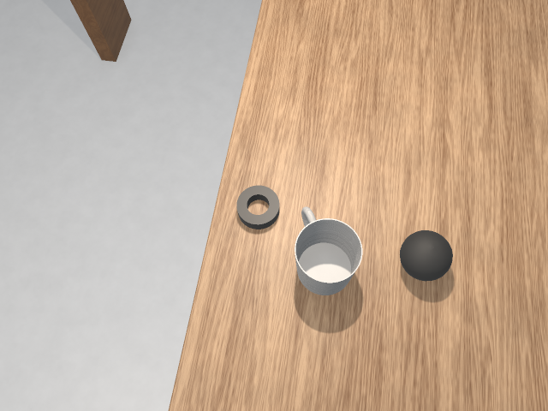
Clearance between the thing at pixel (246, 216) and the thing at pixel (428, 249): 175 mm
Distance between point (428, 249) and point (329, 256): 135 mm
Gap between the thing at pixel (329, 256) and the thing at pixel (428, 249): 59 mm
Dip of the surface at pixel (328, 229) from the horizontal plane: 87°
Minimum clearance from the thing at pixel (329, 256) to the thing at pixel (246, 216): 39 mm
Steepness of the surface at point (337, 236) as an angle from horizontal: 87°
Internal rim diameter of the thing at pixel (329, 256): 81 mm
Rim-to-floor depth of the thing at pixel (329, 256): 78 mm
